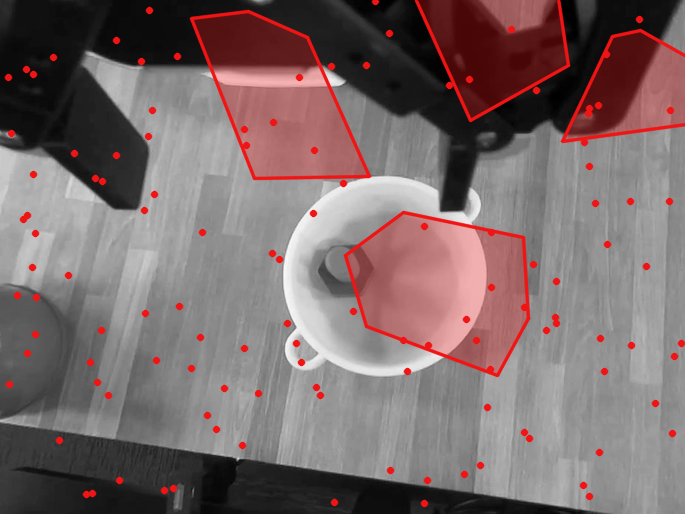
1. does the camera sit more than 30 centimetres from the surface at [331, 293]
Yes
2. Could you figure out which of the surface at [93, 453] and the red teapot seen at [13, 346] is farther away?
The surface at [93, 453]
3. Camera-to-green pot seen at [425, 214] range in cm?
46.3 centimetres
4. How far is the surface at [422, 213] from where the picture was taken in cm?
46.4 centimetres
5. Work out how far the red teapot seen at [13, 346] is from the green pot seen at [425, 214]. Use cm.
33.4 centimetres
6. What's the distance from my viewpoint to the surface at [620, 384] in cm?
43.2 centimetres
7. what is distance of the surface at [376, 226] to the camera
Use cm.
48.1 centimetres
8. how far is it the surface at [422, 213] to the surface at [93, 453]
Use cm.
103.8 centimetres
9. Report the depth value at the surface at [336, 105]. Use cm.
50.0 centimetres
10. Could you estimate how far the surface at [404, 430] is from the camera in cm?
44.5 centimetres
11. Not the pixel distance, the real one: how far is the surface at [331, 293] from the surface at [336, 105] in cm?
17.6 centimetres
